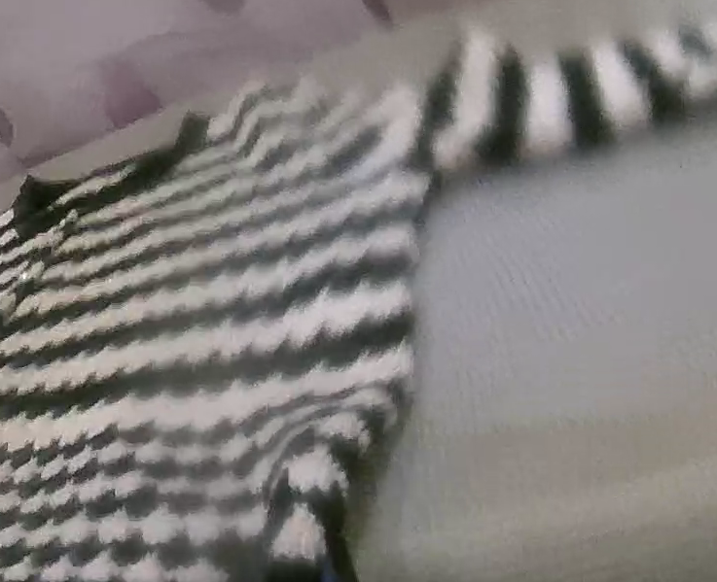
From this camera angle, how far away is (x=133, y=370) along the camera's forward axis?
0.283 m

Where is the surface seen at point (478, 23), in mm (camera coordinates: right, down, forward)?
(102, -225, 583)

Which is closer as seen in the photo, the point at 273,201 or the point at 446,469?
the point at 446,469

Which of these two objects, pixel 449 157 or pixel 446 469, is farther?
pixel 449 157

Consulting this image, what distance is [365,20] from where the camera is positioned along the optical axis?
66.6cm

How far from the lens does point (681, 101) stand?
0.323 metres

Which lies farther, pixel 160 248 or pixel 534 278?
pixel 160 248

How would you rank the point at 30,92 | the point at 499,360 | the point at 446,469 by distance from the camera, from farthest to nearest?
the point at 30,92 → the point at 499,360 → the point at 446,469

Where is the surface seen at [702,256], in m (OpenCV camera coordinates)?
(0.116, -0.015, 0.229)

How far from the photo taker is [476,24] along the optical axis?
0.586 meters

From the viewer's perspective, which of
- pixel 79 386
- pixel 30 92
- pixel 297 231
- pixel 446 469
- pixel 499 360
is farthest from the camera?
pixel 30 92

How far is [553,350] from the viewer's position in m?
0.215

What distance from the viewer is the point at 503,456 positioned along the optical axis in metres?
0.187

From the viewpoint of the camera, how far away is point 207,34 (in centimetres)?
67.7

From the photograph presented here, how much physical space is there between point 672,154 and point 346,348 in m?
0.165

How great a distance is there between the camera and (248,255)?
1.088 feet

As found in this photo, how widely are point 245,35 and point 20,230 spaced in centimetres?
29.3

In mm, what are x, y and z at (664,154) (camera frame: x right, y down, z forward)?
(131, -61, 292)

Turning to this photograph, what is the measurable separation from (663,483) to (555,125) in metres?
0.214

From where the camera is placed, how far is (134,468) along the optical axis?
226 mm

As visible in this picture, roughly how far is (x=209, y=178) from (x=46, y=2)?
0.367 meters

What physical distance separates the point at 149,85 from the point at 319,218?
0.453 metres

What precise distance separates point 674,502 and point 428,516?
61mm
